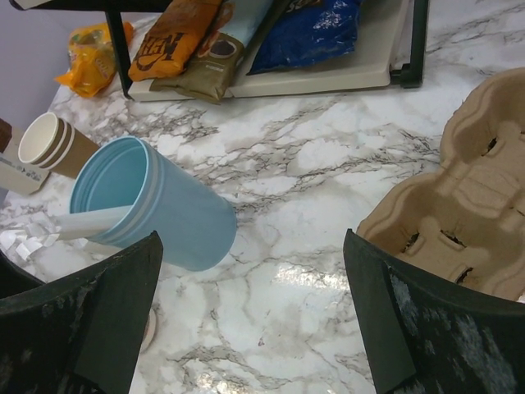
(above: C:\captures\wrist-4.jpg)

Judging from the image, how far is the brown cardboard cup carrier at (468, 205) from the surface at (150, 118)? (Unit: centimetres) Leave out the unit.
52.1
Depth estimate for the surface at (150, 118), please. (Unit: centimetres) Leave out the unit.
58.2
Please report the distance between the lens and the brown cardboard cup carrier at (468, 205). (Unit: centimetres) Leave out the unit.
23.1
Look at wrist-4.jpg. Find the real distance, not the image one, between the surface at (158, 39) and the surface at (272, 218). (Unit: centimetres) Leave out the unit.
36.7
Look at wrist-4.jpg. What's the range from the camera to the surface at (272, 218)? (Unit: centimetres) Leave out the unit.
39.3
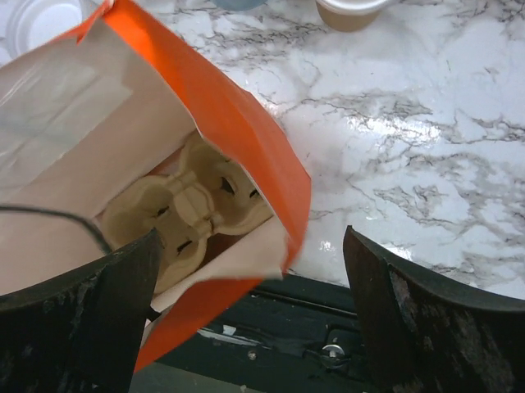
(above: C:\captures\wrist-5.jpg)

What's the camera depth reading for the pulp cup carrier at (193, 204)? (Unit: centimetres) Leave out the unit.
31.0
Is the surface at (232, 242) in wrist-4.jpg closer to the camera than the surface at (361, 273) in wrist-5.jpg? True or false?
False
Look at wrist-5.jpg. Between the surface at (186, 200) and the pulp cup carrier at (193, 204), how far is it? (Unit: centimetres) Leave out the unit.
0.9
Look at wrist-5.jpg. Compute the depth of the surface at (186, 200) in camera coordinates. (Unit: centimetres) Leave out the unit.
31.1
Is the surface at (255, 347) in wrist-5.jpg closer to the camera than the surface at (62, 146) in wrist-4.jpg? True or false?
True
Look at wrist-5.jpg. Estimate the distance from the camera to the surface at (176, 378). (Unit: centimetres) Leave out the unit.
41.5
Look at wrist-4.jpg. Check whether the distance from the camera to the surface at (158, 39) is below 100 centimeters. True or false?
True
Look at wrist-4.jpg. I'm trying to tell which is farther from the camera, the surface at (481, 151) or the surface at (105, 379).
surface at (481, 151)
